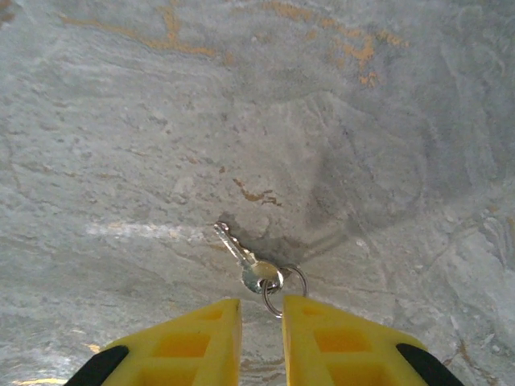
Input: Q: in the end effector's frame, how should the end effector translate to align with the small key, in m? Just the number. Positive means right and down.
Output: (-0.001, -0.006)
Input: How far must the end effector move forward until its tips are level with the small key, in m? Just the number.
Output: 0.012
